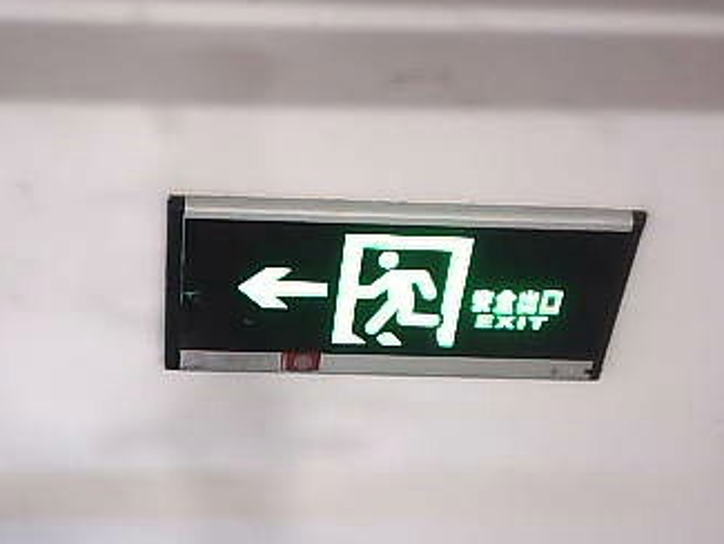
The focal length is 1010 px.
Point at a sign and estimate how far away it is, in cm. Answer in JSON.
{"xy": [370, 288], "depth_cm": 80.4}
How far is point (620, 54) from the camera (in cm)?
69.8
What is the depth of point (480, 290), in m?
0.809
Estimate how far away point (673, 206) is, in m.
0.772
